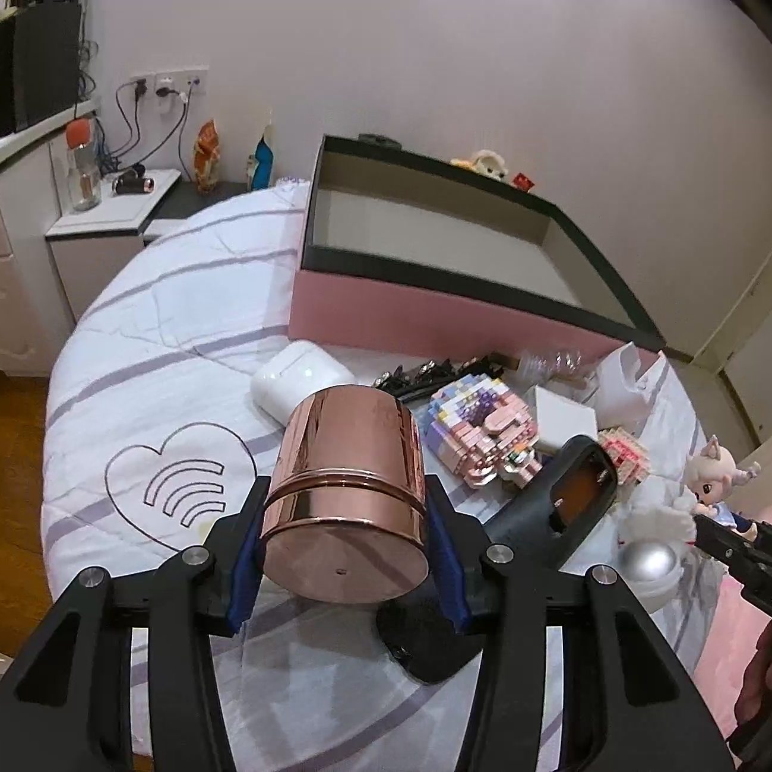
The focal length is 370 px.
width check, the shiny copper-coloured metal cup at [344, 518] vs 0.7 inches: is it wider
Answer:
Yes
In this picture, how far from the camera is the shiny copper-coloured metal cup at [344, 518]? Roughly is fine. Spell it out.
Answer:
Three inches
